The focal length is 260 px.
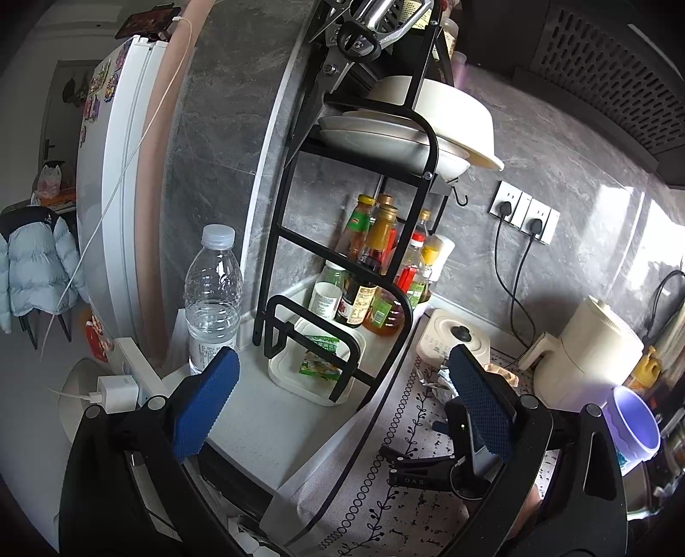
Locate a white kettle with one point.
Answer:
[595,347]

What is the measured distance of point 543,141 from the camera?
43.4 centimetres

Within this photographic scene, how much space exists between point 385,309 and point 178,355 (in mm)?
422

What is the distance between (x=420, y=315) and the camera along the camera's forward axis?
0.621 metres

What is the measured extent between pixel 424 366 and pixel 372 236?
0.274 meters

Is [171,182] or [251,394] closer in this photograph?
[251,394]

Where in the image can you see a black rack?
(422, 172)

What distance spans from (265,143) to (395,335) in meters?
0.441

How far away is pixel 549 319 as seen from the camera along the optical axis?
538 mm

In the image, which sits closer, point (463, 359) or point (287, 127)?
point (463, 359)

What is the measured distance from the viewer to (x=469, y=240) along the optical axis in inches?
23.46

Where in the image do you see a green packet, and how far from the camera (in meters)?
(319, 366), 0.376 meters

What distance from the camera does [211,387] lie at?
0.273 feet

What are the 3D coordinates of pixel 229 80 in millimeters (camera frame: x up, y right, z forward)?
(260, -150, 259)

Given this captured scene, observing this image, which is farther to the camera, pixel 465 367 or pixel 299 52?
pixel 299 52

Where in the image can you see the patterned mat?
(385, 484)

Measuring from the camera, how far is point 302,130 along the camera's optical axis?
0.664 feet

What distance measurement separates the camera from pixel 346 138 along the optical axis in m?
0.256

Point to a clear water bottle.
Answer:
(213, 296)

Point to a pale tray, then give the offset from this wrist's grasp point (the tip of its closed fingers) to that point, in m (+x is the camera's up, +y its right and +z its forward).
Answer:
[296,377], offset (-0.112, -0.065, 0.220)

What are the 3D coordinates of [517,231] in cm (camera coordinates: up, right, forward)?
(10.4, 42.8, 53.2)

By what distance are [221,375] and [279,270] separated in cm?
34.3

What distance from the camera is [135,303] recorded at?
0.571 m
